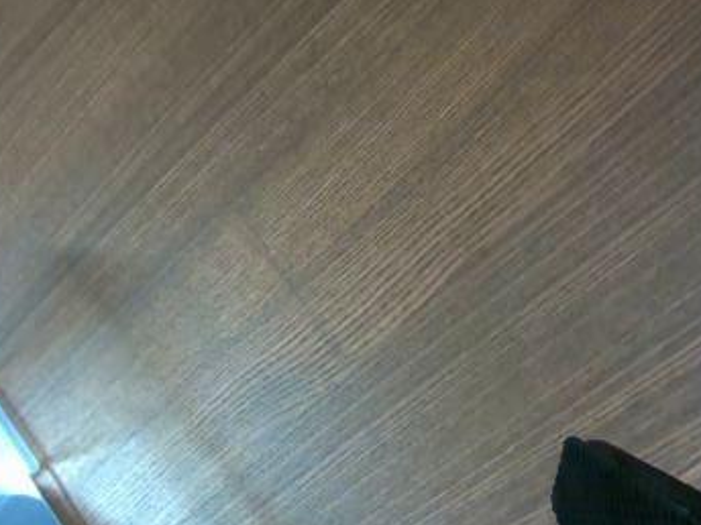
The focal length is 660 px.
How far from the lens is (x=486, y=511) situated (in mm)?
318

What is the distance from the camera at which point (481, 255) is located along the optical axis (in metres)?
0.320

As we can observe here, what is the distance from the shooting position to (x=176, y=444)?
359 mm

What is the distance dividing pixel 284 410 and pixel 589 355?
14.6 centimetres

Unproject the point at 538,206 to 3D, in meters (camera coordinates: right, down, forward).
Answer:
(0.084, -0.026, 0.314)

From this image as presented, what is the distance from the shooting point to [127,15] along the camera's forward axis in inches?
14.68

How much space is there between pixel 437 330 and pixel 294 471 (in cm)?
10.2

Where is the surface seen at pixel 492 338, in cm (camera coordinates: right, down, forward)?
(6.3, 3.5, 31.8)

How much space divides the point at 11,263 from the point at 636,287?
34.6 centimetres

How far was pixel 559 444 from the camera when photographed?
31.0 cm

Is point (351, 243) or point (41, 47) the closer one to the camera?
point (351, 243)

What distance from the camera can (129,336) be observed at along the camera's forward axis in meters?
0.367

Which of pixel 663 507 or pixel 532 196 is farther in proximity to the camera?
pixel 532 196

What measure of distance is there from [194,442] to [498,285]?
179 millimetres

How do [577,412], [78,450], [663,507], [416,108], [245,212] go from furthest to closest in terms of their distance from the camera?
[78,450], [245,212], [416,108], [577,412], [663,507]

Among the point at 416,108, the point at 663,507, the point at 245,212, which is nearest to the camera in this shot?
the point at 663,507

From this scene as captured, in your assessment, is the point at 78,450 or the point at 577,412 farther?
the point at 78,450

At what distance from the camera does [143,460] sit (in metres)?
0.364

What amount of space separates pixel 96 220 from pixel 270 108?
125 mm

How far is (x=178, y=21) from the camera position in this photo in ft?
1.195

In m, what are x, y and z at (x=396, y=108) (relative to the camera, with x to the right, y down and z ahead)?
(0.022, -0.077, 0.332)

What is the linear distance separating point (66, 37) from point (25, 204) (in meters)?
0.108

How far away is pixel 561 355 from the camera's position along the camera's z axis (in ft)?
1.019
